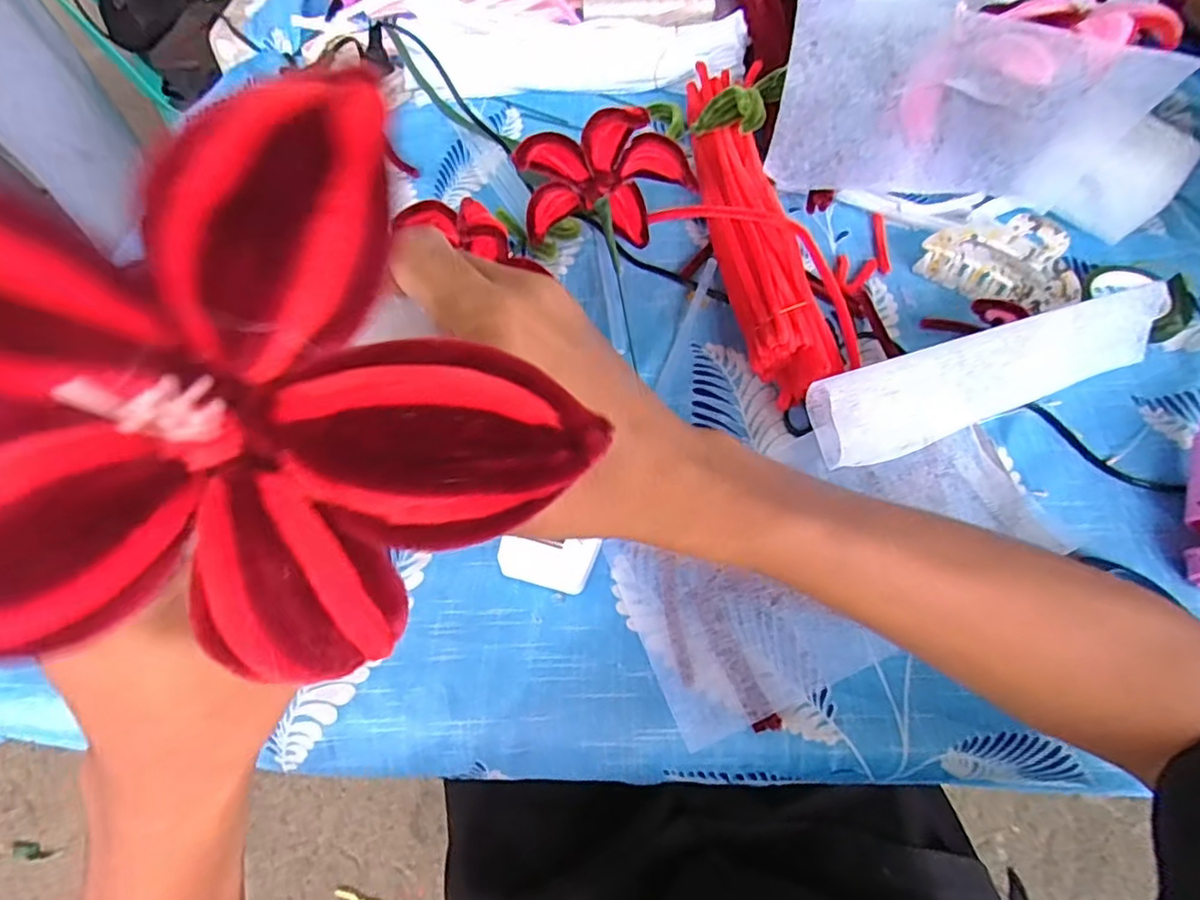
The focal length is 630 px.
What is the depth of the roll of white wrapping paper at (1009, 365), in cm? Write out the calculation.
Edges: (808, 416), (1167, 307)
Actual size ≈ 21.8 cm
Apparent size = √((1167 - 808)² + (416 - 307)²) = 375 px
Depth = focal length × actual size / apparent size = 630 × 21.8 / 375 = 36.6 cm
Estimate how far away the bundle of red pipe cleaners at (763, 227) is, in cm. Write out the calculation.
Edges: (696, 64), (806, 393)
Actual size ≈ 24.8 cm
Apparent size = √((806 - 696)² + (393 - 64)²) = 347 px
Depth = focal length × actual size / apparent size = 630 × 24.8 / 347 = 45.0 cm
